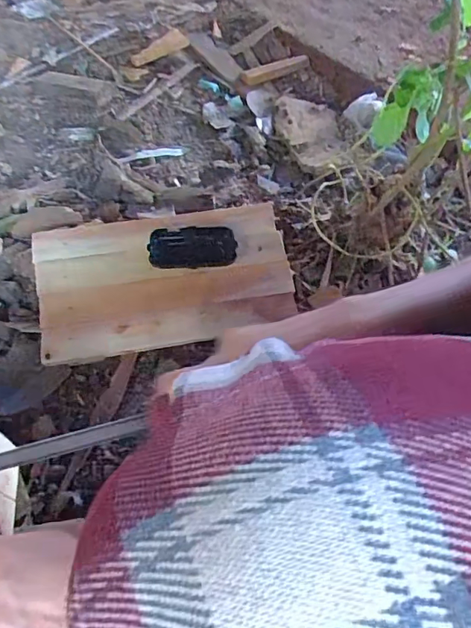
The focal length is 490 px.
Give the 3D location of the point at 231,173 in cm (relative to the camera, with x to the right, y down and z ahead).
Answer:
(-0.7, -25.7, 90.3)

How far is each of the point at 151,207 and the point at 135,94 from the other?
0.43 metres

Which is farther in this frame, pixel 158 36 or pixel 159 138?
pixel 158 36

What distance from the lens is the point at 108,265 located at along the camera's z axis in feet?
2.12

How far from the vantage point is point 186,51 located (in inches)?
46.63

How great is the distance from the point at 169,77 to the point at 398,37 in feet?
1.88

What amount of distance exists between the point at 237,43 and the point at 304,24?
0.622 feet

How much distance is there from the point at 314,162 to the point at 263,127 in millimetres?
156

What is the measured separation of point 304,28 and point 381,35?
0.19 metres

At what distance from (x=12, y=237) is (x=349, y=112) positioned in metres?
0.68

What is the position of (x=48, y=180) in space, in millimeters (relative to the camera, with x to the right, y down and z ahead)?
(-331, -236, 877)

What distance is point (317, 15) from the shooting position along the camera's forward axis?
4.351ft

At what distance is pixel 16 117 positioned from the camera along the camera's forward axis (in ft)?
3.34

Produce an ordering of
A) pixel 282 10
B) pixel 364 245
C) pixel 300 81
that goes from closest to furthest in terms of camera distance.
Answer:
1. pixel 364 245
2. pixel 300 81
3. pixel 282 10

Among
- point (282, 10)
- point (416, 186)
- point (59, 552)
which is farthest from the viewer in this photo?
point (282, 10)

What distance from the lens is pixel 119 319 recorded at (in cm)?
62.3

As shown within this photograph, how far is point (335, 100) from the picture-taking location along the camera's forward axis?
108.2 cm

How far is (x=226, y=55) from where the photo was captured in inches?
47.28

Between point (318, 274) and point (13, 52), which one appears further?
point (13, 52)

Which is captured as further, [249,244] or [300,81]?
[300,81]

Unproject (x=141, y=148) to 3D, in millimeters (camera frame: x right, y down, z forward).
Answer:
(-180, -314, 942)

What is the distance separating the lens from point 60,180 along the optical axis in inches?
34.49

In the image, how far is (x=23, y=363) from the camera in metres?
0.65
